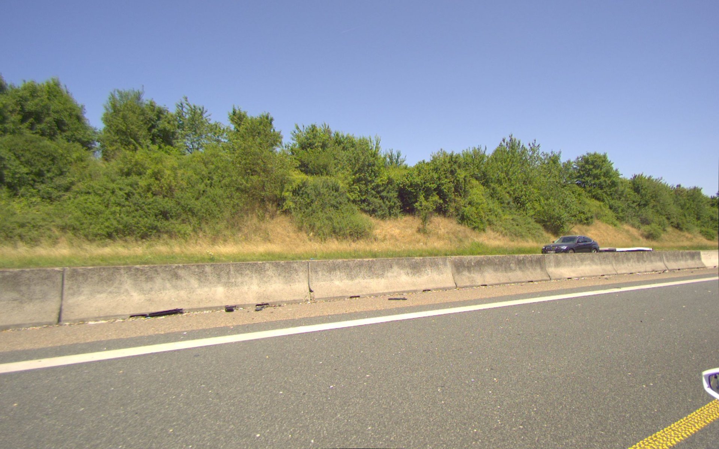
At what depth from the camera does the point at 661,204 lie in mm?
71372

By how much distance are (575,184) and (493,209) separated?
107 feet

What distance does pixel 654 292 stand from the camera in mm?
8973

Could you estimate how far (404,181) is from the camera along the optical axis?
3921 centimetres

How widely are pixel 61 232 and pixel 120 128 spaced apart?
39.7ft

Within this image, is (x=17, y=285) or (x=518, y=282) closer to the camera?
(x=17, y=285)

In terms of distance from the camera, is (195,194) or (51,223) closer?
(51,223)

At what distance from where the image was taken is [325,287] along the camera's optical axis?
7725mm

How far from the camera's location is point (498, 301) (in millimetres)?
7431

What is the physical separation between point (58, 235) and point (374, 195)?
2557 cm

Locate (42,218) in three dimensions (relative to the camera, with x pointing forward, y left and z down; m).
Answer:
(21.84, 18.92, -0.50)

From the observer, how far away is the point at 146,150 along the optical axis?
26.9m

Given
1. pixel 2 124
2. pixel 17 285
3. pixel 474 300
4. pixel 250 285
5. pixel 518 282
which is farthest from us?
pixel 2 124

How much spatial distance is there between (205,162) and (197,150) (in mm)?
2668

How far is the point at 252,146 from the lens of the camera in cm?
2995

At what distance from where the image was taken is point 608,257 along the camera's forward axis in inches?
541

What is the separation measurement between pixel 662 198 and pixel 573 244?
6408cm

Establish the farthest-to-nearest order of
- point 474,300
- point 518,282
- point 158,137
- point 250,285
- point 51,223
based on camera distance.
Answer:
point 158,137, point 51,223, point 518,282, point 474,300, point 250,285

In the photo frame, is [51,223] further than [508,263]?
Yes

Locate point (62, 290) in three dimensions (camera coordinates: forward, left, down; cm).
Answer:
(562, 457, 93)

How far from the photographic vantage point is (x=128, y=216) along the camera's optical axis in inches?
930

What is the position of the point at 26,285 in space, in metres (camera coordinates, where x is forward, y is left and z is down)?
(5.41, 4.93, 0.82)

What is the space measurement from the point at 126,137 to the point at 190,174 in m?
6.75
